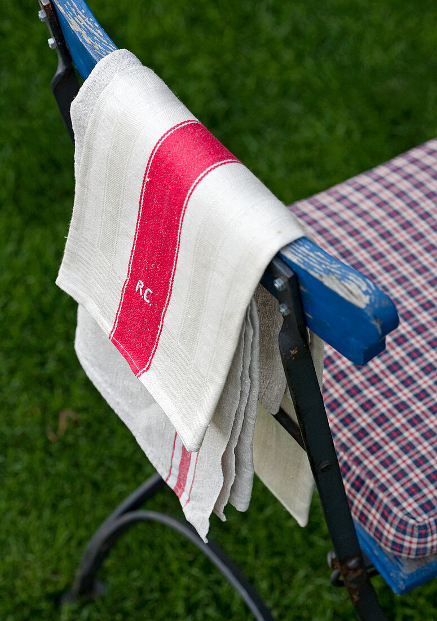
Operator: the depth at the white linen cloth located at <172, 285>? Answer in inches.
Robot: 34.3 in
